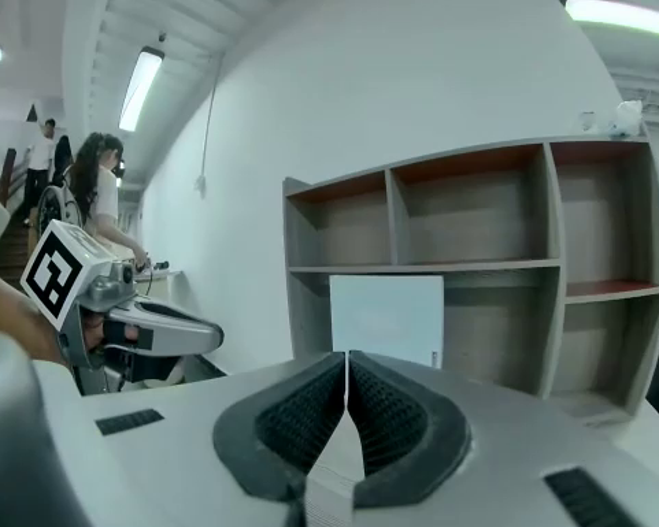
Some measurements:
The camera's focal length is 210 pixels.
Is the gap between the camera and the white panel near (381, 312) smaller than 20 cm?
Answer: No
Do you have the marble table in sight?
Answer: No
